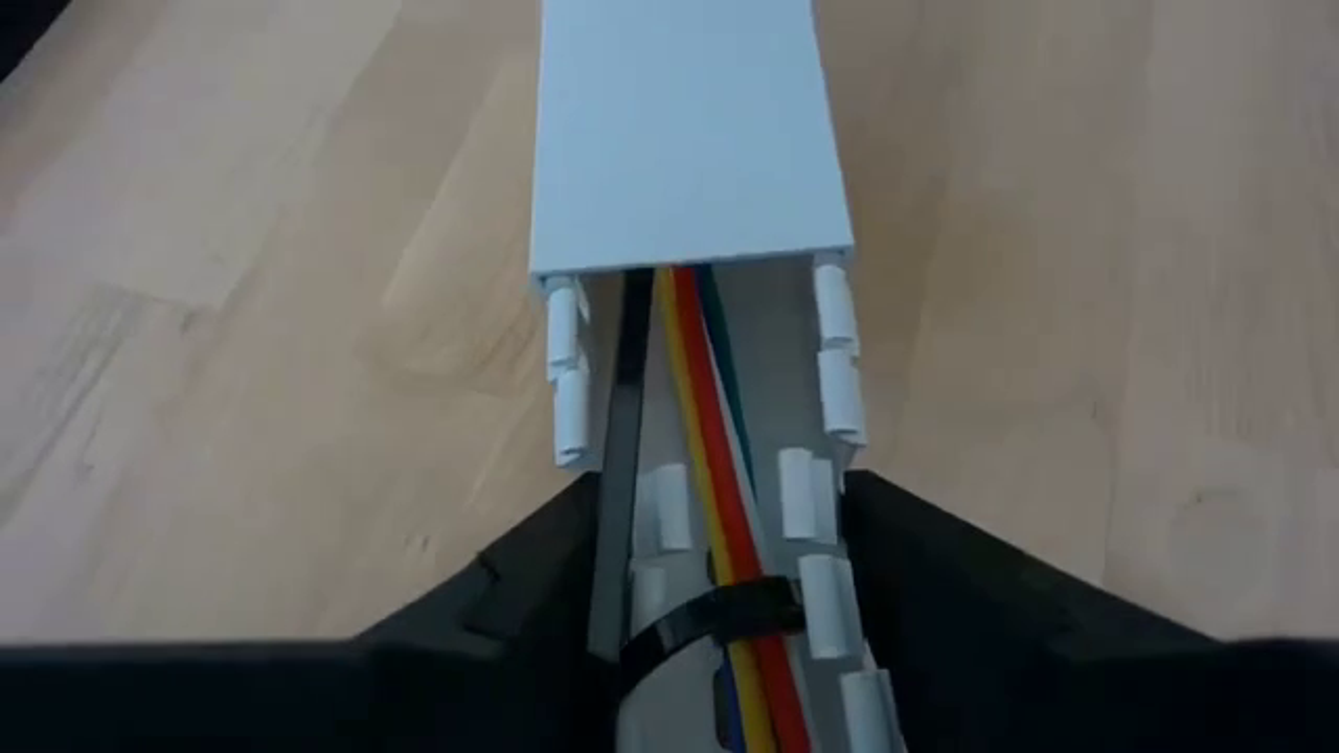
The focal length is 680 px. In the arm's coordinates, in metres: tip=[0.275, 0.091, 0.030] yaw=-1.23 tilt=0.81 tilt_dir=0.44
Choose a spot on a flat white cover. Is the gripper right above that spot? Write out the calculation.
Flat white cover: at (691, 126)
Spot straight below the gripper: (737, 501)
Error right in the picture ≈ -0.003 m
Error up in the picture ≈ 0.048 m
Picture right, in the arm's axes = (cos(yaw), sin(yaw)) = (cos(-1.23), sin(-1.23)) = (0.334, -0.942)
Picture up, in the arm's axes = (-sin(yaw), cos(yaw)) = (0.942, 0.334)
Move = error right * picture right + error up * picture up = -0.003 * (0.334, -0.942) + 0.048 * (0.942, 0.334) = (0.044, 0.019) m
Goal = tip + move = (0.275, 0.091) + (0.044, 0.019) = (0.319, 0.110) m
Length of the move = sqrt(0.044^2 + 0.019^2) = 0.048 m
Lined up (within 0.02 m)? 0.048 >= 0.02, so no
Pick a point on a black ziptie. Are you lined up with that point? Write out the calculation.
Black ziptie: at (712, 613)
Spot straight below the gripper: (737, 501)
Error right in the picture ≈ -0.004 m
Error up in the picture ≈ -0.019 m
Picture right, in the arm's axes = (cos(yaw), sin(yaw)) = (cos(-1.23), sin(-1.23)) = (0.334, -0.942)
Picture up, in the arm's axes = (-sin(yaw), cos(yaw)) = (0.942, 0.334)
Move = error right * picture right + error up * picture up = -0.004 * (0.334, -0.942) + (-0.019) * (0.942, 0.334) = (-0.019, -0.003) m
Goal = tip + move = (0.275, 0.091) + (-0.019, -0.003) = (0.256, 0.088) m
Length of the move = sqrt((-0.019)^2 + (-0.003)^2) = 0.019 m
Lined up (within 0.02 m)? 0.019 < 0.02, so yes
